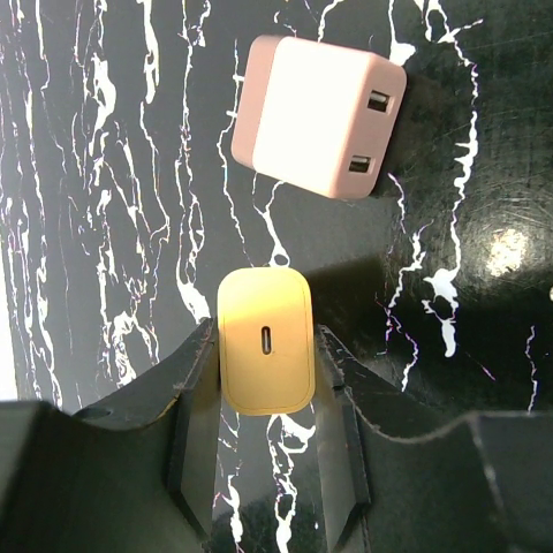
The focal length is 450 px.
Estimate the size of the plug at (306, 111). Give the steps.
Real size ≈ 4.9 cm
Edges: (242, 92), (388, 136)
Size in the image = √((388 - 242)² + (136 - 92)²) = 152 px
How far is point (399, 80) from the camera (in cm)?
12.8
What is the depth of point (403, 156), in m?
0.14
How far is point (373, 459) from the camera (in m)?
0.07
